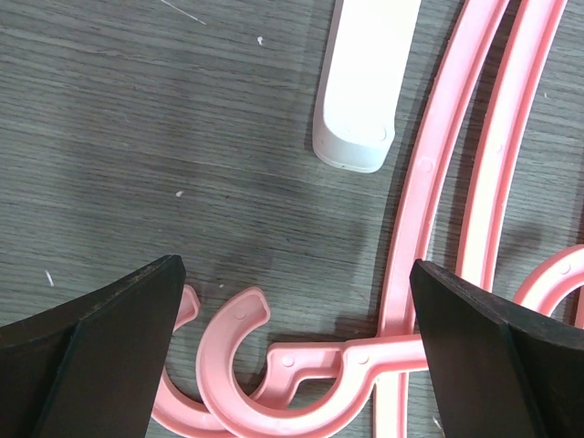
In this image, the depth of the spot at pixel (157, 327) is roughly 12.5 cm.
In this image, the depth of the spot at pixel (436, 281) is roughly 11.9 cm.
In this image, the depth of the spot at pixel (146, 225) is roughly 17.5 cm.
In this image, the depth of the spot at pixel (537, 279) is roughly 16.5 cm.
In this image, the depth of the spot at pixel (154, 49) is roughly 16.2 cm.
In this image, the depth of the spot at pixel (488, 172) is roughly 17.0 cm.
